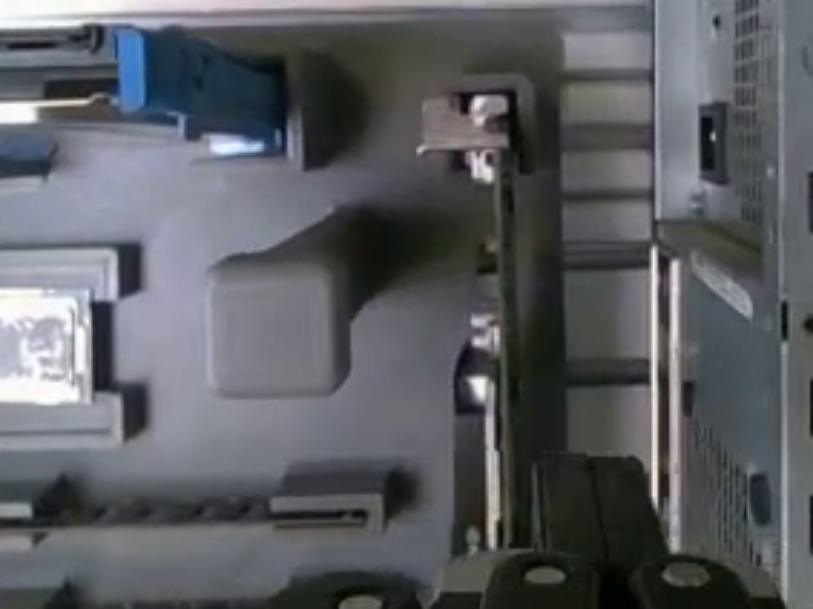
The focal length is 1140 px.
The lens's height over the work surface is 37.9cm.
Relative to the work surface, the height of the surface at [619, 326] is 0.0cm.
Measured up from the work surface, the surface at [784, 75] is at 16.9cm.
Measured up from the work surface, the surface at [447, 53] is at 0.0cm.
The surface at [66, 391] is 1.9cm above the work surface.
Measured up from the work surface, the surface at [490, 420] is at 7.9cm.
